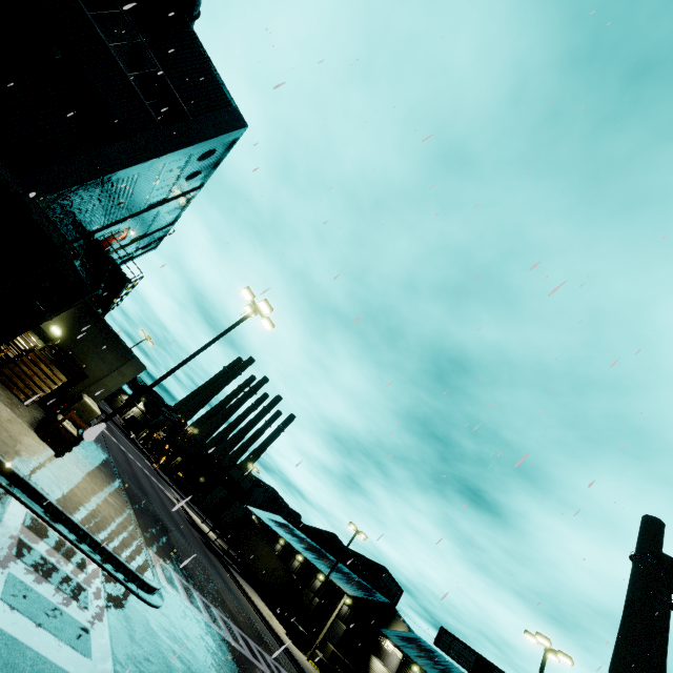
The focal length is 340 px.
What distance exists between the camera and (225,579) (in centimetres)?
2570

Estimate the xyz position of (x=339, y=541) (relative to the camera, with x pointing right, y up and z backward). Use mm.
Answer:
(344, -26801, -44094)

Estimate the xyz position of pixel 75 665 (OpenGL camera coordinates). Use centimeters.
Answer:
(-405, -510, -522)

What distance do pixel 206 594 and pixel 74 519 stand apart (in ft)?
36.1

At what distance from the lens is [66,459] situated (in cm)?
1321

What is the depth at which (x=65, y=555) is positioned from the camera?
25.3 ft

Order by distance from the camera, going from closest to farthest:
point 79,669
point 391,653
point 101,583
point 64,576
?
1. point 79,669
2. point 64,576
3. point 101,583
4. point 391,653

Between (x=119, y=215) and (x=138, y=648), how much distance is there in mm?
20365

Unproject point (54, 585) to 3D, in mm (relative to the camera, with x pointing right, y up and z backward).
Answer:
(-5392, -4749, -6426)

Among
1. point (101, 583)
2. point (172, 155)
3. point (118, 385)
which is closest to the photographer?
point (101, 583)

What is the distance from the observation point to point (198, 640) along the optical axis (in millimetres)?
10516

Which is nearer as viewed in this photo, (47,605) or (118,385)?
(47,605)

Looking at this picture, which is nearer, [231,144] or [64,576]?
[64,576]

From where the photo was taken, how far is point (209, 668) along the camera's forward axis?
9.56 meters

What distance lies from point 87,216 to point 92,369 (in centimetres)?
847

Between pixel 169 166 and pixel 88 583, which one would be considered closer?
pixel 88 583

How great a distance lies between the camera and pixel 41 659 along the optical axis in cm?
475

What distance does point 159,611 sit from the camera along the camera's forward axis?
9758mm

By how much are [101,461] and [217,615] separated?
35.0 ft

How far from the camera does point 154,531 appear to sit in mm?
17844

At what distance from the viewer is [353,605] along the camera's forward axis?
36.4 meters

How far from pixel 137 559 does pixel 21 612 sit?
639cm

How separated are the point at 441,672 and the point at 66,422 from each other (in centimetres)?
3701
